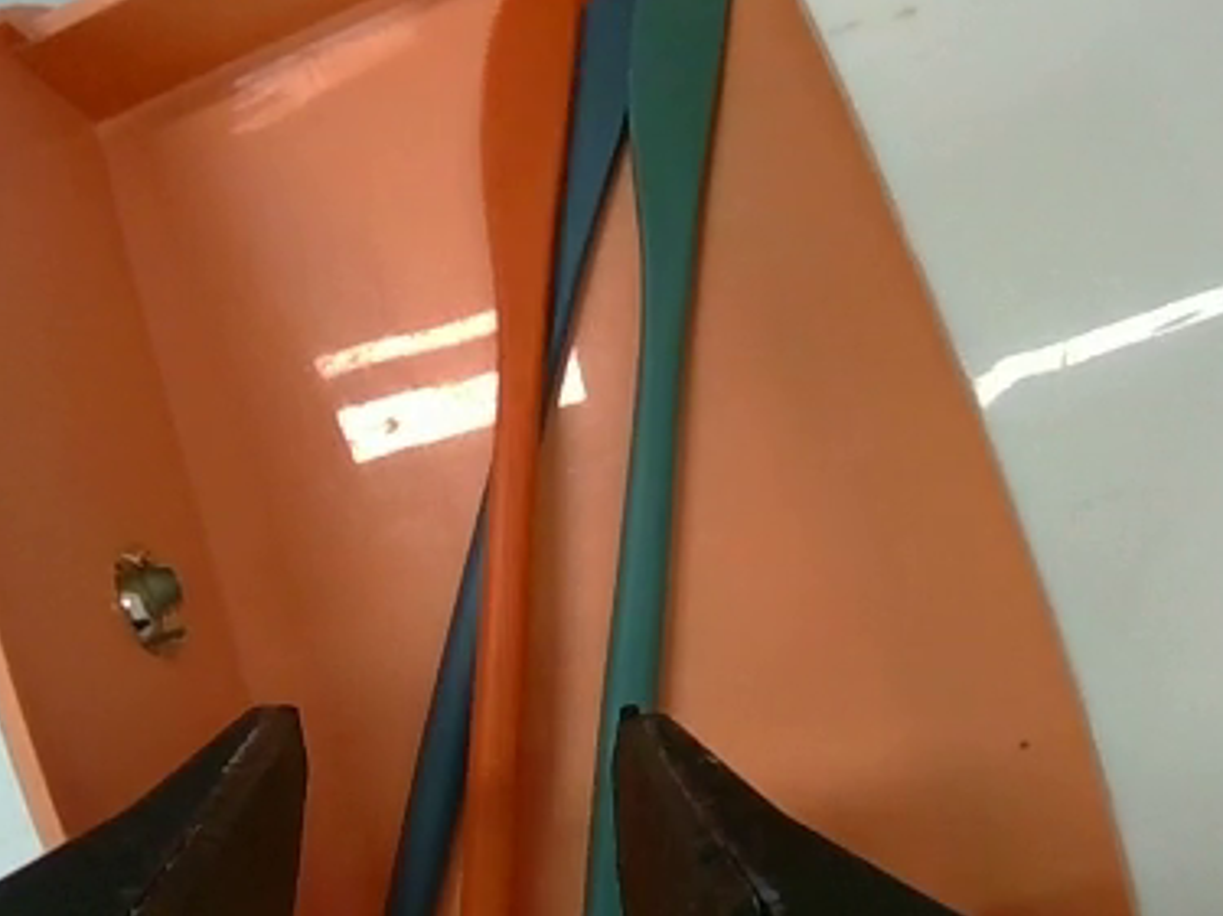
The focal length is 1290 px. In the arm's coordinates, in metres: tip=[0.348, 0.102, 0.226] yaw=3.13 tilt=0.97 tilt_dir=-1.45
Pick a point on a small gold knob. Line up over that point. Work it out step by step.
Small gold knob: pixel (145, 598)
Spot straight below the gripper: (516, 728)
Gap right in the image ≈ -0.048 m
Gap up in the image ≈ 0.018 m
Image right, in the arm's axes = (cos(yaw), sin(yaw)) = (cos(3.13), sin(3.13)) = (-1.000, 0.012)
Image up, in the arm's axes = (-sin(yaw), cos(yaw)) = (-0.012, -1.000)
Move = gap right · image right + gap up · image up = -0.048 · (-1.000, 0.012) + 0.018 · (-0.012, -1.000) = (0.048, -0.019) m
Goal = tip + move = (0.348, 0.102) + (0.048, -0.019) = (0.396, 0.083) m
Distance to move = √(0.048² + (-0.019)²) = 0.052 m
Lined up before the move (within 0.02 m)? 0.052 ≥ 0.02, so no
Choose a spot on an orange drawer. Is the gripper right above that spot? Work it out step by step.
Orange drawer: pixel (40, 435)
Spot straight below the gripper: (516, 728)
Gap right in the image ≈ -0.054 m
Gap up in the image ≈ 0.038 m
Image right, in the arm's axes = (cos(yaw), sin(yaw)) = (cos(3.13), sin(3.13)) = (-1.000, 0.012)
Image up, in the arm's axes = (-sin(yaw), cos(yaw)) = (-0.012, -1.000)
Move = gap right · image right + gap up · image up = -0.054 · (-1.000, 0.012) + 0.038 · (-0.012, -1.000) = (0.054, -0.039) m
Goal = tip + move = (0.348, 0.102) + (0.054, -0.039) = (0.402, 0.063) m
Distance to move = √(0.054² + (-0.039)²) = 0.067 m
Lined up (within 0.02 m)? 0.067 ≥ 0.02, so no
